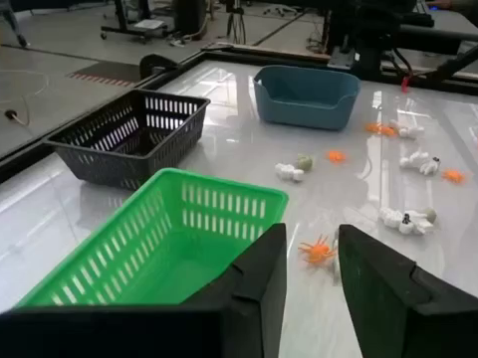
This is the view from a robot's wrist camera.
Question: Of the left or right border of the picture, which does the orange spider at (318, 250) sit away from?
Answer: Left

Question: If this photo were printed as a transparency, would the orange spider appear on the right or left when viewed face-up?
Answer: Right

